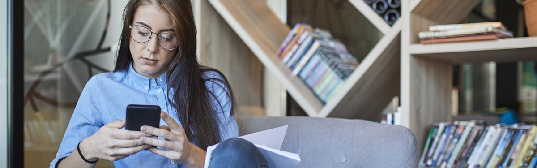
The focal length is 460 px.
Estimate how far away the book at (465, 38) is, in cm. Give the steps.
Edge pixels: (419, 42), (501, 36)
Real size ≈ 27.1 cm
Apparent size = √((501 - 419)² + (42 - 36)²) = 82 px
Distance = focal length · real size / apparent size = 460 · 27.1 / 82 = 152.0 cm
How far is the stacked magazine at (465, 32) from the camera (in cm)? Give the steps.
Edge pixels: (418, 37), (510, 31)
Real size ≈ 30.5 cm
Apparent size = √((510 - 418)² + (37 - 31)²) = 92 px
Distance = focal length · real size / apparent size = 460 · 30.5 / 92 = 152.5 cm
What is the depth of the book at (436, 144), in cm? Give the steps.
Edge pixels: (446, 122), (429, 166)
Real size ≈ 17.3 cm
Apparent size = √((446 - 429)² + (166 - 122)²) = 47 px
Distance = focal length · real size / apparent size = 460 · 17.3 / 47 = 169.3 cm
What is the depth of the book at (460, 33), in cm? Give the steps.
Edge pixels: (418, 33), (512, 32)
Real size ≈ 31.3 cm
Apparent size = √((512 - 418)² + (33 - 32)²) = 94 px
Distance = focal length · real size / apparent size = 460 · 31.3 / 94 = 153.2 cm
